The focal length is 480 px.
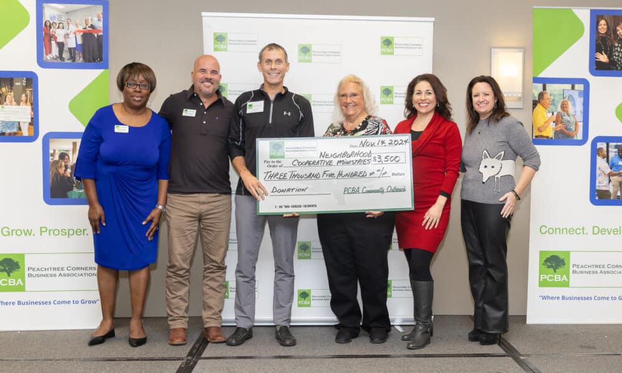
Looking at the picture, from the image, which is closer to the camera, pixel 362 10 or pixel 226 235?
pixel 226 235

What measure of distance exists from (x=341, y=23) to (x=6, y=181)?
8.22 feet

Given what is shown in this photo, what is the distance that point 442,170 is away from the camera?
288 cm

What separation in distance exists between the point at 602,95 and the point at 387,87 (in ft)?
4.94

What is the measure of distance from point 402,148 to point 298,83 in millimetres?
978

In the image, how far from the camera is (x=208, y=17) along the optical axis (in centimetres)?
328

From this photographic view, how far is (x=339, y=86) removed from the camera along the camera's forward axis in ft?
9.64

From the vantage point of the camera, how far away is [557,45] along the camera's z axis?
3324mm

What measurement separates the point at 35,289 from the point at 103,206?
38.3 inches

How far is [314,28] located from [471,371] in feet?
7.76

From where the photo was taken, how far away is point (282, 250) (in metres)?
2.99

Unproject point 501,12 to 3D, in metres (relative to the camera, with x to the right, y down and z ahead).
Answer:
(1.47, -1.35, 3.75)

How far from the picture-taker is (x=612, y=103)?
340 centimetres

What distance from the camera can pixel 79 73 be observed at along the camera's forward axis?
3254mm

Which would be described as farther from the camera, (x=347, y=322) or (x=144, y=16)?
(x=144, y=16)

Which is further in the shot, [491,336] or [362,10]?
[362,10]

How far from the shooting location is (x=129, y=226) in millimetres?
2891

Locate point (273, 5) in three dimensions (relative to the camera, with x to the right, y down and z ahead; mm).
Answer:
(-283, -1387, 3703)

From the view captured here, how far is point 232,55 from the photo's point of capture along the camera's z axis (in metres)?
3.32

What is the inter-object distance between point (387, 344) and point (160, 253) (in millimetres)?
1848

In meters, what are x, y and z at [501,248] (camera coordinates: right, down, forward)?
(1.15, 0.38, 2.92)
